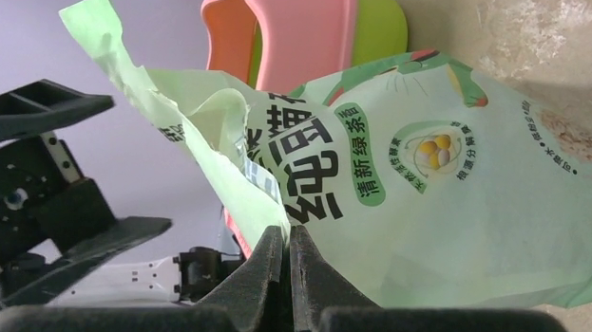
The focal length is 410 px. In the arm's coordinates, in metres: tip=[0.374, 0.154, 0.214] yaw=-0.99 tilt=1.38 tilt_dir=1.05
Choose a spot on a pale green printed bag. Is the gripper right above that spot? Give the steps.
Pale green printed bag: pixel (468, 204)
Going straight down, the gripper lands at: (336, 233)
Error right in the image ~ 0.015 m
Error up in the image ~ 0.013 m
Image right, in the arm's axes = (cos(yaw), sin(yaw)) = (cos(-0.99), sin(-0.99)) = (0.549, -0.836)
Image up, in the arm's axes = (-sin(yaw), cos(yaw)) = (0.836, 0.549)
Move = error right * image right + error up * image up = 0.015 * (0.549, -0.836) + 0.013 * (0.836, 0.549) = (0.019, -0.005) m
New position = tip + move = (0.374, 0.154) + (0.019, -0.005) = (0.393, 0.149) m
Distance to move = sqrt(0.019**2 + (-0.005)**2) = 0.01965 m
Lined up (within 0.02 m)? 0.01965 < 0.02, so yes
